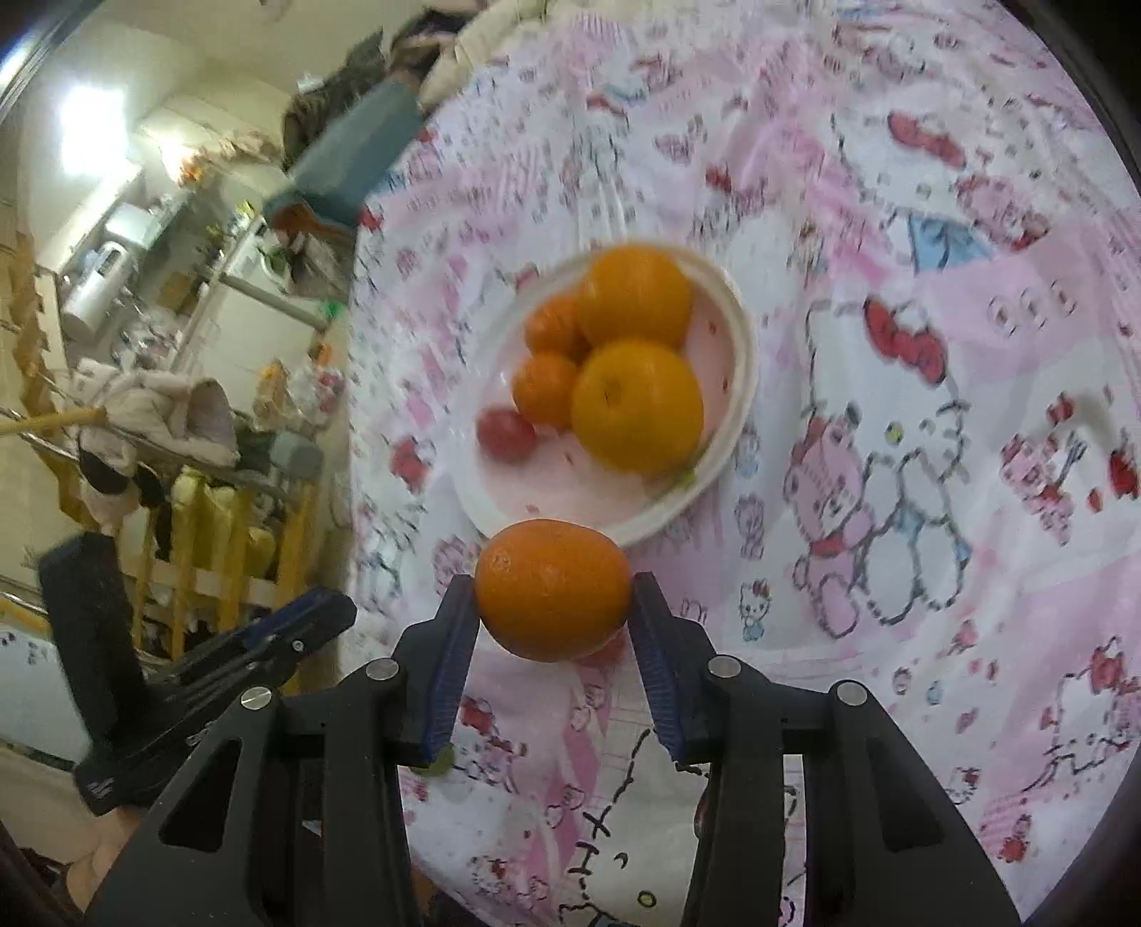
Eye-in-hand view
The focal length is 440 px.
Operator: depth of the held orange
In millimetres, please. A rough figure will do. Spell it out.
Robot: One hundred two millimetres.
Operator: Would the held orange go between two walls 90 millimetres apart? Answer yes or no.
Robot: Yes.
